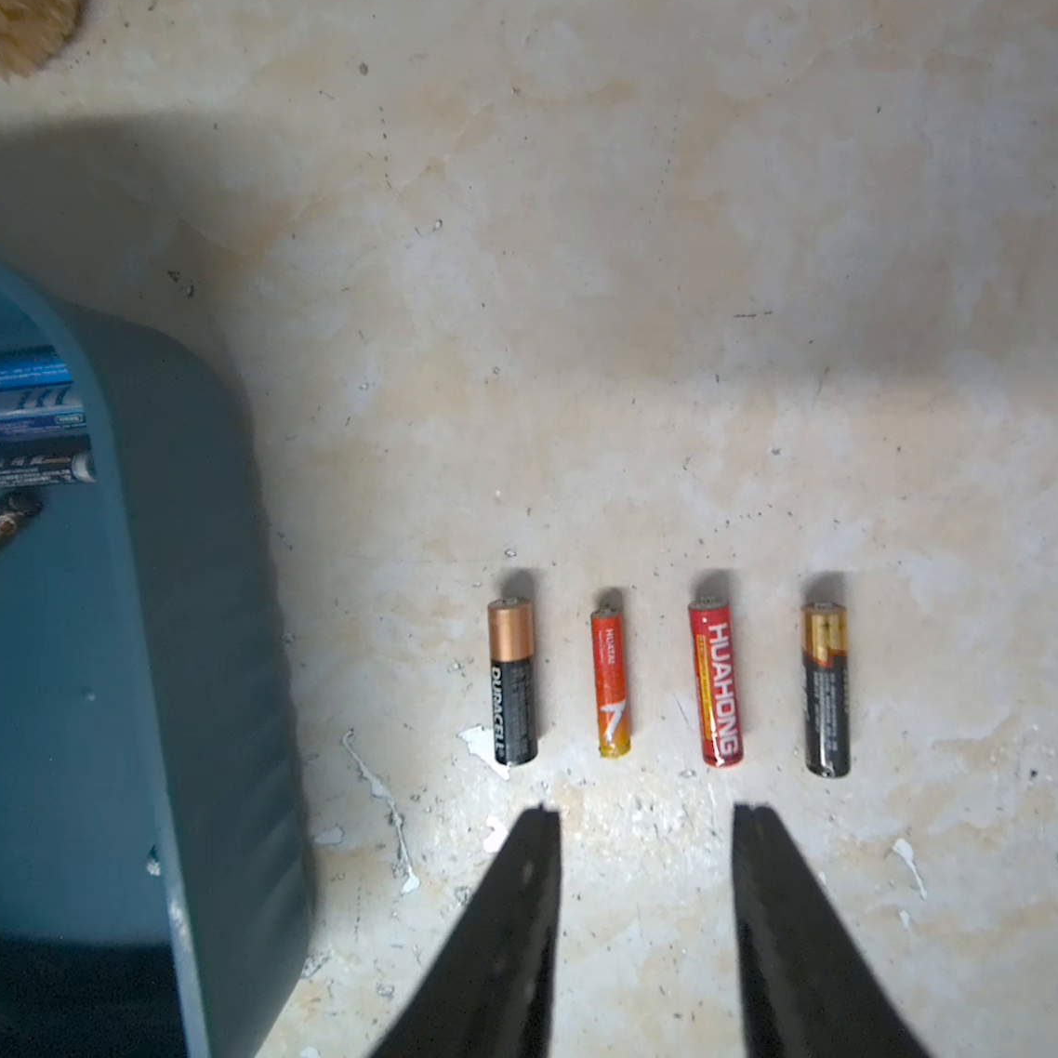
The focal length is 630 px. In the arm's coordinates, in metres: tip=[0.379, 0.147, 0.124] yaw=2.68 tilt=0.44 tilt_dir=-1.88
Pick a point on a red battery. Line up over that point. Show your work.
Red battery: at (716, 684)
Going straight down, the gripper lands at: (653, 646)
Error right in the picture ≈ 0.019 m
Error up in the picture ≈ -0.007 m
Picture right, in the arm's axes = (cos(yaw), sin(yaw)) = (cos(2.68), sin(2.68)) = (-0.895, 0.445)
Picture up, in the arm's axes = (-sin(yaw), cos(yaw)) = (-0.445, -0.895)
Move = error right * picture right + error up * picture up = 0.019 * (-0.895, 0.445) + (-0.007) * (-0.445, -0.895) = (-0.014, 0.015) m
Goal = tip + move = (0.379, 0.147) + (-0.014, 0.015) = (0.365, 0.162) m
Length of the move = sqrt((-0.014)^2 + 0.015^2) = 0.021 m
Lined up before the move (within 0.02 m)? 0.021 >= 0.02, so no
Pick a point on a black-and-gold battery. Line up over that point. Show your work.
Black-and-gold battery: at (826, 690)
Going straight down, the gripper lands at: (653, 646)
Error right in the picture ≈ 0.052 m
Error up in the picture ≈ -0.009 m
Picture right, in the arm's axes = (cos(yaw), sin(yaw)) = (cos(2.68), sin(2.68)) = (-0.895, 0.445)
Picture up, in the arm's axes = (-sin(yaw), cos(yaw)) = (-0.445, -0.895)
Move = error right * picture right + error up * picture up = 0.052 * (-0.895, 0.445) + (-0.009) * (-0.445, -0.895) = (-0.043, 0.031) m
Goal = tip + move = (0.379, 0.147) + (-0.043, 0.031) = (0.336, 0.178) m
Length of the move = sqrt((-0.043)^2 + 0.031^2) = 0.053 m
Lined up before the move (within 0.02 m)? 0.053 >= 0.02, so no
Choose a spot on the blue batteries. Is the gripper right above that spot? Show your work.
Blue batteries: at (6, 405)
Going straight down, the gripper lands at: (653, 646)
Error right in the picture ≈ -0.205 m
Error up in the picture ≈ 0.070 m
Picture right, in the arm's axes = (cos(yaw), sin(yaw)) = (cos(2.68), sin(2.68)) = (-0.895, 0.445)
Picture up, in the arm's axes = (-sin(yaw), cos(yaw)) = (-0.445, -0.895)
Move = error right * picture right + error up * picture up = -0.205 * (-0.895, 0.445) + 0.070 * (-0.445, -0.895) = (0.152, -0.154) m
Goal = tip + move = (0.379, 0.147) + (0.152, -0.154) = (0.531, -0.007) m
Length of the move = sqrt(0.152^2 + (-0.154)^2) = 0.216 m
Lined up (within 0.02 m)? 0.216 >= 0.02, so no
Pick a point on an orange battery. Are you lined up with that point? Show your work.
Orange battery: at (609, 673)
Going straight down, the gripper lands at: (653, 646)
Error right in the picture ≈ -0.013 m
Error up in the picture ≈ -0.007 m
Picture right, in the arm's axes = (cos(yaw), sin(yaw)) = (cos(2.68), sin(2.68)) = (-0.895, 0.445)
Picture up, in the arm's axes = (-sin(yaw), cos(yaw)) = (-0.445, -0.895)
Move = error right * picture right + error up * picture up = -0.013 * (-0.895, 0.445) + (-0.007) * (-0.445, -0.895) = (0.015, 0.000) m
Goal = tip + move = (0.379, 0.147) + (0.015, 0.000) = (0.394, 0.147) m
Length of the move = sqrt(0.015^2 + 0.000^2) = 0.015 m
Lined up (within 0.02 m)? 0.015 < 0.02, so yes
